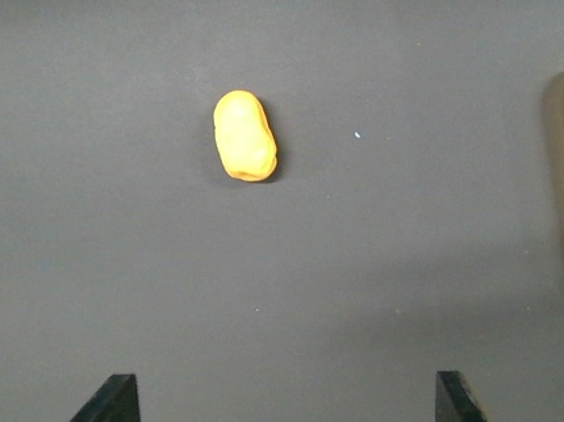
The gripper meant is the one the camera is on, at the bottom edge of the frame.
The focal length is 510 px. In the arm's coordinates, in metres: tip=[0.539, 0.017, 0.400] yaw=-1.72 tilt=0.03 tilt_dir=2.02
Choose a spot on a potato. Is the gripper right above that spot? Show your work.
Potato: pixel (243, 134)
Going straight down, the gripper lands at: (321, 231)
Error right in the image ≈ -0.073 m
Error up in the image ≈ 0.105 m
Image right, in the arm's axes = (cos(yaw), sin(yaw)) = (cos(-1.72), sin(-1.72)) = (-0.149, -0.989)
Image up, in the arm's axes = (-sin(yaw), cos(yaw)) = (0.989, -0.149)
Move = error right * image right + error up * image up = -0.073 * (-0.149, -0.989) + 0.105 * (0.989, -0.149) = (0.115, 0.057) m
New position = tip + move = (0.539, 0.017) + (0.115, 0.057) = (0.654, 0.074) m
Length of the move = sqrt(0.115^2 + 0.057^2) = 0.128 m
Lined up (within 0.02 m)? 0.128 >= 0.02, so no
